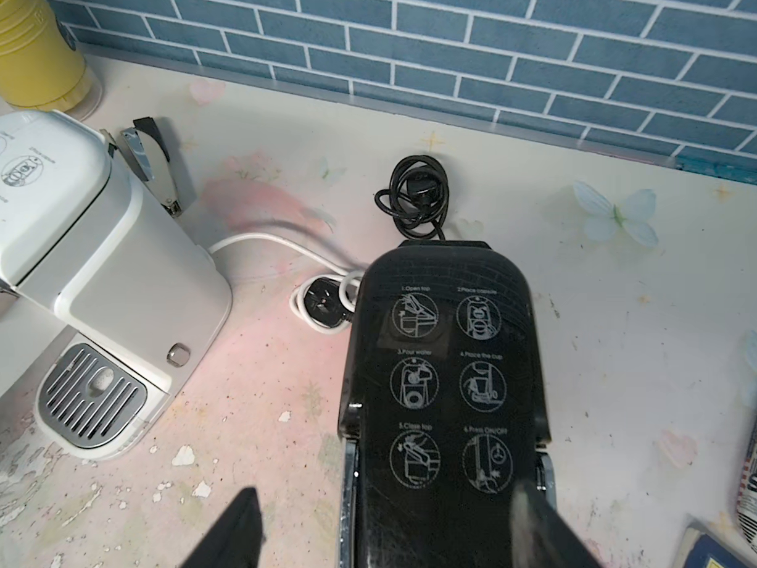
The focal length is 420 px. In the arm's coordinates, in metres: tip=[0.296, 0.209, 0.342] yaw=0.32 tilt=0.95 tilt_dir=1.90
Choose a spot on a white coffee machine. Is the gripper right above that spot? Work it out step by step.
White coffee machine: pixel (21, 255)
Going straight down, the gripper lands at: (380, 501)
Error right in the image ≈ -0.204 m
Error up in the image ≈ 0.114 m
Image right, in the arm's axes = (cos(yaw), sin(yaw)) = (cos(0.32), sin(0.32)) = (0.949, 0.315)
Image up, in the arm's axes = (-sin(yaw), cos(yaw)) = (-0.315, 0.949)
Move = error right · image right + error up · image up = -0.204 · (0.949, 0.315) + 0.114 · (-0.315, 0.949) = (-0.230, 0.044) m
Goal = tip + move = (0.296, 0.209) + (-0.230, 0.044) = (0.066, 0.253) m
Length of the move = √((-0.230)² + 0.044²) = 0.234 m
Lined up (within 0.02 m)? 0.234 ≥ 0.02, so no
